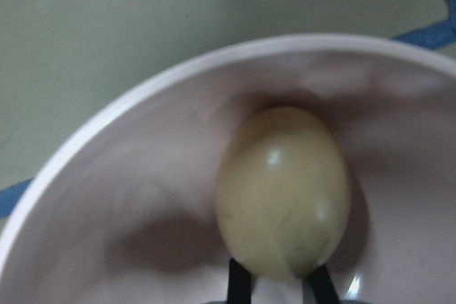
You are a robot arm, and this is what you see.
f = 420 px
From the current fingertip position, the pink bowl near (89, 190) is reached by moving 69 millimetres left, 38 millimetres up and 2 millimetres back.
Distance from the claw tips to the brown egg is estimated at 44 millimetres.
